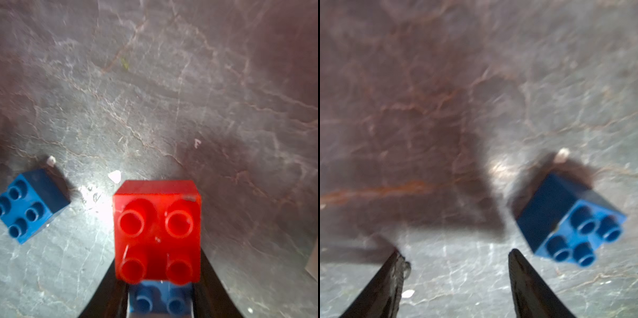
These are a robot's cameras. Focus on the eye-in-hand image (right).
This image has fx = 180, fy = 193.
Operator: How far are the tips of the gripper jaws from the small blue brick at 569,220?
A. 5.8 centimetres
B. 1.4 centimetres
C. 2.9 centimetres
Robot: A
